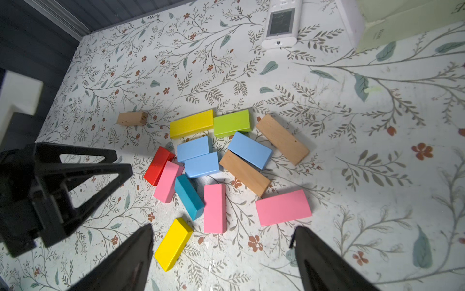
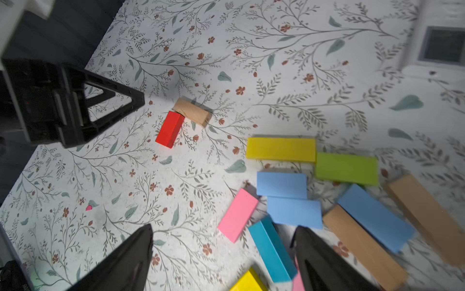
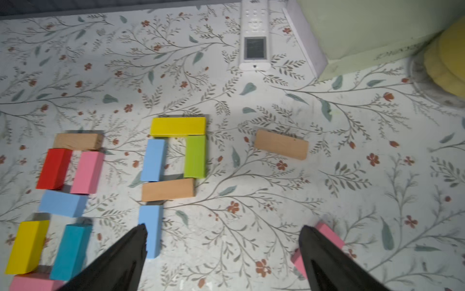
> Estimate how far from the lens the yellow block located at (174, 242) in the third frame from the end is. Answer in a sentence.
The yellow block located at (174, 242) in the third frame from the end appears at a camera distance of 237 mm.
